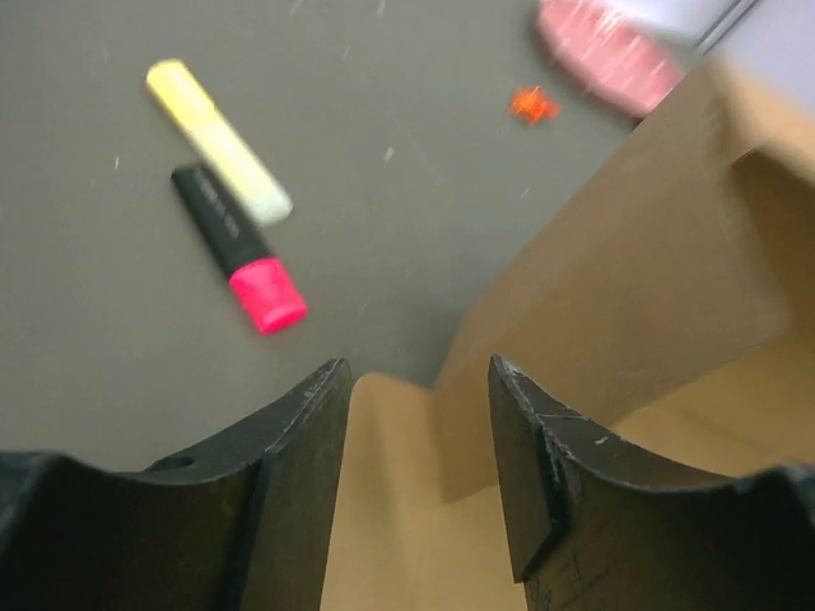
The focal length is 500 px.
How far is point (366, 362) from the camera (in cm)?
26.3
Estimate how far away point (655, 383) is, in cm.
12.5
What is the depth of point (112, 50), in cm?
29.9
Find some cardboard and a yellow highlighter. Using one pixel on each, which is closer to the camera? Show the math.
Cardboard: at (660, 299), depth ≈ 13.1 cm
Yellow highlighter: at (185, 101), depth ≈ 28.2 cm
Depths: 13.1 < 28.2
Answer: cardboard
